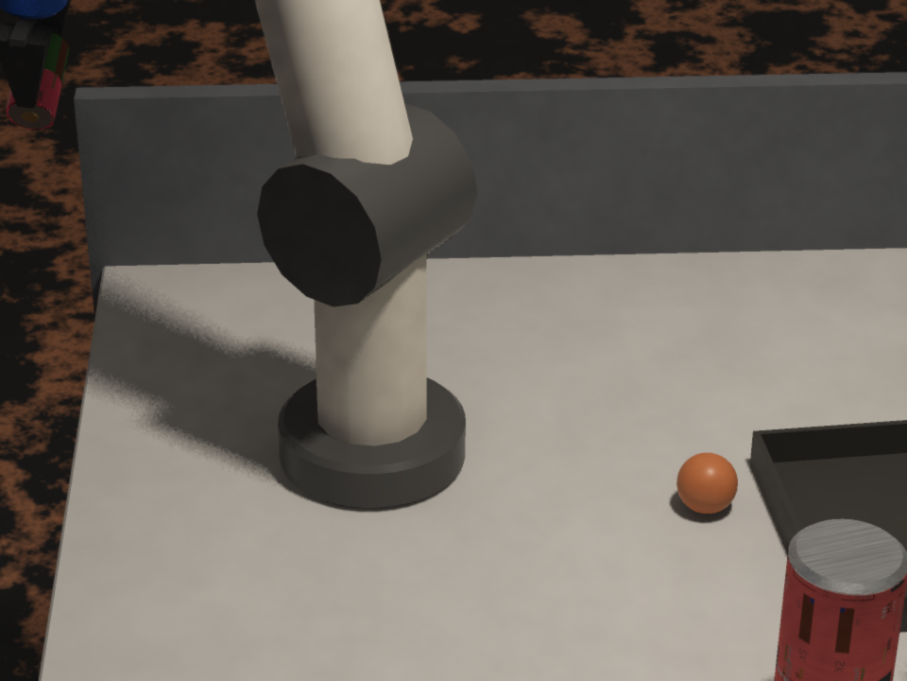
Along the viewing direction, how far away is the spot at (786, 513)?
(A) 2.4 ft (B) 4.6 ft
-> (B) 4.6 ft
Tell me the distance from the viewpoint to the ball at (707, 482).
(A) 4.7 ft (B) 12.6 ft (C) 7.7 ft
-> (A) 4.7 ft
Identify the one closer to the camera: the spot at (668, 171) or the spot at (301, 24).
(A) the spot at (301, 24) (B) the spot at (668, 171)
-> (A) the spot at (301, 24)
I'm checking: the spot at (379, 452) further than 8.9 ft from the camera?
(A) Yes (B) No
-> (B) No
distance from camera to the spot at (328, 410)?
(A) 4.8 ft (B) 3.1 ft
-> (A) 4.8 ft
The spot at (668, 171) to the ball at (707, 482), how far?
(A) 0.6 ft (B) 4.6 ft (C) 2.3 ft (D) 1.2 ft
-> (D) 1.2 ft
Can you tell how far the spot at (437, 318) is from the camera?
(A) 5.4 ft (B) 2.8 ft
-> (A) 5.4 ft
